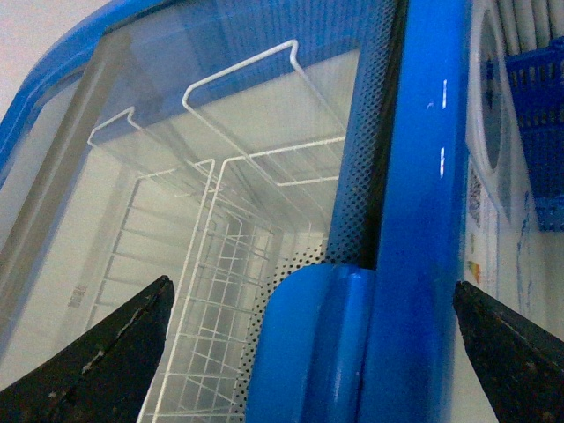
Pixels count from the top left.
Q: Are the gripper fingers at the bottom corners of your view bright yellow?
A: No, they are black.
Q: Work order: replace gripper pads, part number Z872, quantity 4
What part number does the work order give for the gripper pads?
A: The part number for the gripper pads is Z872.
Q: Report the depth value at pixel column 347, row 396. I need it in mm.
A: 111 mm
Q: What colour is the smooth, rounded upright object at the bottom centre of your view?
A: It is blue.
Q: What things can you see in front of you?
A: Smooth rounded blue objects, pale thin-edged frames or panels, and dark gripper fingers
